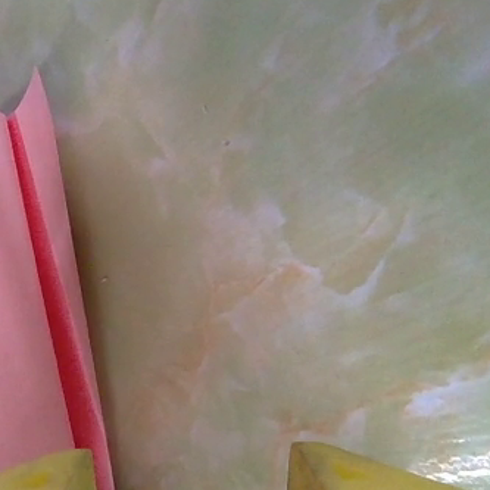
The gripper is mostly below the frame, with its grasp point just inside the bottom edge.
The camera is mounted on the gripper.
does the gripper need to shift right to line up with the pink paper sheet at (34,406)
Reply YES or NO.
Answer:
NO
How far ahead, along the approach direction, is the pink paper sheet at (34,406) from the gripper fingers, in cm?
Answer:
6.0
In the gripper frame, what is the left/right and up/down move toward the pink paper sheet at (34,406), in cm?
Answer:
4.4 left, 3.7 down
